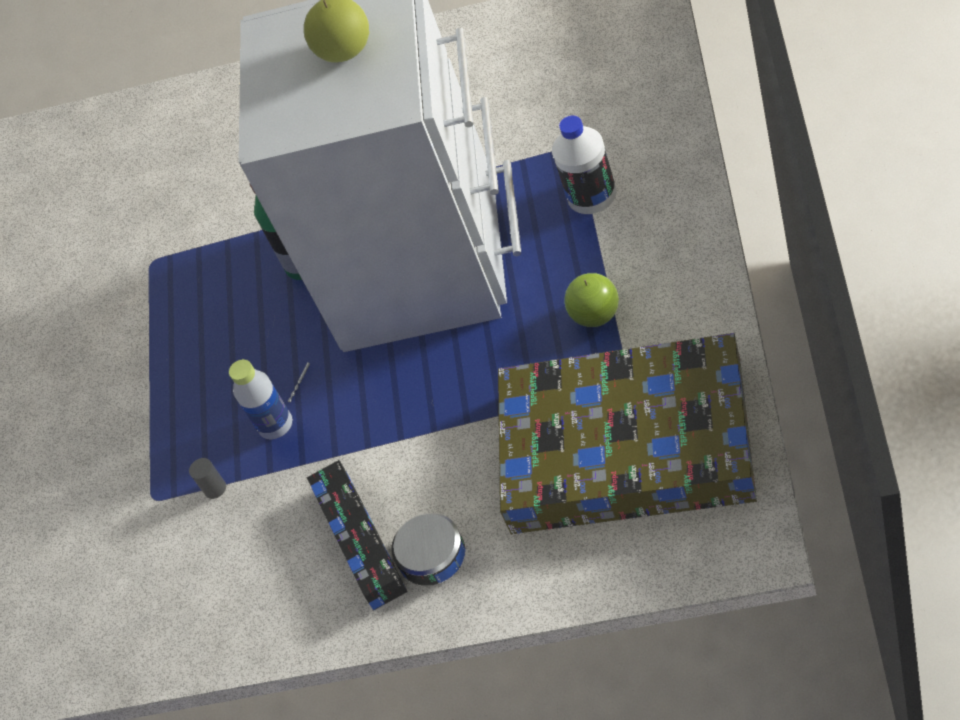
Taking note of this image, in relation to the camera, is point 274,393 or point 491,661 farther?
point 491,661

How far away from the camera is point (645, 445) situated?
78.71 inches

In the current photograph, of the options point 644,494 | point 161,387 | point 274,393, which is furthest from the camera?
point 161,387

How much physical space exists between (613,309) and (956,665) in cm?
93.0

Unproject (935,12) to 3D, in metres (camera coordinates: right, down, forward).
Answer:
(0.925, -0.705, 3.445)

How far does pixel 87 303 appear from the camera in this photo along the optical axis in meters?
2.442

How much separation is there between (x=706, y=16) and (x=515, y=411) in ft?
5.825

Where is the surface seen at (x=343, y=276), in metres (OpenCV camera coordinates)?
(-0.173, -0.106, 2.145)

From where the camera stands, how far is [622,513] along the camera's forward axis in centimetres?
200.3

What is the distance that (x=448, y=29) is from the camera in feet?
8.478

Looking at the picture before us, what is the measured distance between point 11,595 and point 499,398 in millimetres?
680

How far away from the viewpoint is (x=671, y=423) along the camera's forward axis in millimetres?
2008

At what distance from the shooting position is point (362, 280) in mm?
2154

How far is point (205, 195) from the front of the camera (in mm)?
2509

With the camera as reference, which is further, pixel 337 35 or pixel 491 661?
pixel 491 661

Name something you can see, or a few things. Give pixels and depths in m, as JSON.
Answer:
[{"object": "cylinder", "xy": [207, 478], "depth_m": 2.148}, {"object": "can", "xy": [428, 549], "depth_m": 2.018}]

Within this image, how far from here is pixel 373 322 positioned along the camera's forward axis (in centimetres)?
222.4

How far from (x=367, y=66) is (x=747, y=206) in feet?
4.672
